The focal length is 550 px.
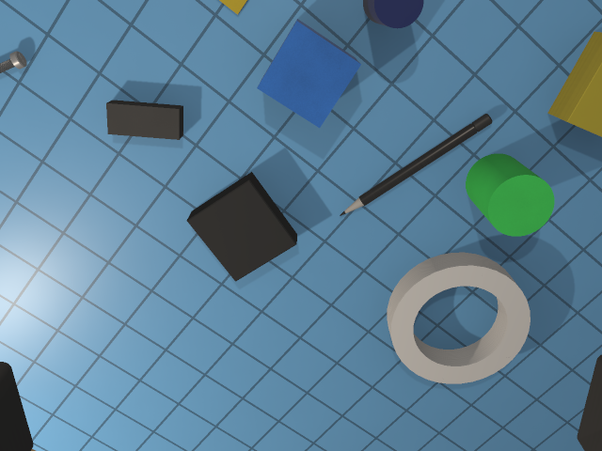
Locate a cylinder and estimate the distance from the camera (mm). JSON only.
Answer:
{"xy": [393, 11], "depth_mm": 318}

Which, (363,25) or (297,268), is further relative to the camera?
(297,268)

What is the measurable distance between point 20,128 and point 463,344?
0.40m

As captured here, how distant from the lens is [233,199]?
1.331ft

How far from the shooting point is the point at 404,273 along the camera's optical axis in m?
0.45

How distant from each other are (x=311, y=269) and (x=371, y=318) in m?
0.07

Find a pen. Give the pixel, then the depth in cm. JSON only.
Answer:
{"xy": [420, 163], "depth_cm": 40.9}

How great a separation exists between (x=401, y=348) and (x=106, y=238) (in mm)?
255

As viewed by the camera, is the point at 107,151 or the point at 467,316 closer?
the point at 107,151

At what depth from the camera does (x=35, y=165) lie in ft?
1.38

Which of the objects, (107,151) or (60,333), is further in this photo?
(60,333)

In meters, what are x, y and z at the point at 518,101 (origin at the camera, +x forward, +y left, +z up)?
(0.400, -0.158, 0.091)

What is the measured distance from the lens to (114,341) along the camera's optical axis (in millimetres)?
479

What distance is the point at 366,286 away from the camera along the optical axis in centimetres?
45.8

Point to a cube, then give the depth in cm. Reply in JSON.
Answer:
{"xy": [308, 73], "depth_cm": 34.7}

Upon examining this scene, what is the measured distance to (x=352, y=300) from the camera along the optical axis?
1.518 feet

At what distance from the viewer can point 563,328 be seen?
47.3 centimetres

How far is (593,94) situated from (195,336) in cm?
35.8

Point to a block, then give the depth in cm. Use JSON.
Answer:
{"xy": [145, 119], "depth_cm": 39.2}

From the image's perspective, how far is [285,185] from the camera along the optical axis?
1.393ft

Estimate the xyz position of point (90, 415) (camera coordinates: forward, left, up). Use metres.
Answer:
(0.510, 0.195, -0.176)

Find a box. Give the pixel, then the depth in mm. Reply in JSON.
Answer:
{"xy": [243, 226], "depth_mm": 414}
